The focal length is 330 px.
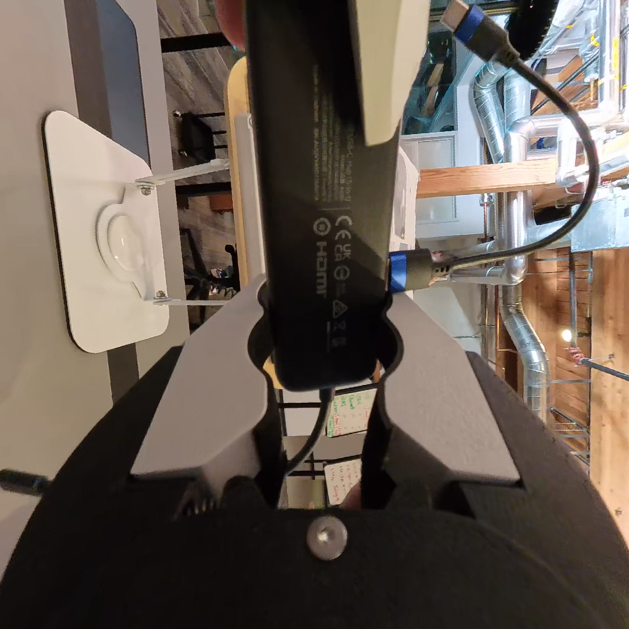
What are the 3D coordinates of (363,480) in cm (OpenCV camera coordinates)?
(3.0, 9.7, 19.4)

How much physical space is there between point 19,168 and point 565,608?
38.1cm

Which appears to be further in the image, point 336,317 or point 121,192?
point 121,192

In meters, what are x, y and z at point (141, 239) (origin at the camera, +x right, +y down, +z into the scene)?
(-0.207, -0.090, 0.404)

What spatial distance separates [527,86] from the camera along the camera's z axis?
283.8 centimetres

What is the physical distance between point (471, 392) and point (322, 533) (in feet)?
0.156

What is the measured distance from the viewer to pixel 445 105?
4026 millimetres

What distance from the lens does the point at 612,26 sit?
6.819ft

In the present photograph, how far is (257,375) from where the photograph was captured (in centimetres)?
8.4

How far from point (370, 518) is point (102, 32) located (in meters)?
0.532

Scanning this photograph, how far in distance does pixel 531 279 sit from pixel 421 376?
4.431m

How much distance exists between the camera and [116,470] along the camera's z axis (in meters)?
0.064

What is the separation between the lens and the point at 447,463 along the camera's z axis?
6.3cm

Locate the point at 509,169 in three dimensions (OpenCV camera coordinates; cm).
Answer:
(148.2, -110.2, 244.3)

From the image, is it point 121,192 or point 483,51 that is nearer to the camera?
point 483,51

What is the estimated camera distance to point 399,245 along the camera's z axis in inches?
19.59

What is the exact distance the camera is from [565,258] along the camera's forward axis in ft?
10.955

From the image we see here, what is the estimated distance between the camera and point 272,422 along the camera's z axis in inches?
2.98

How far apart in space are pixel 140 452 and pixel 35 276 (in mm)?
293

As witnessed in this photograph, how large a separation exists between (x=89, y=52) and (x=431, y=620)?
505 mm
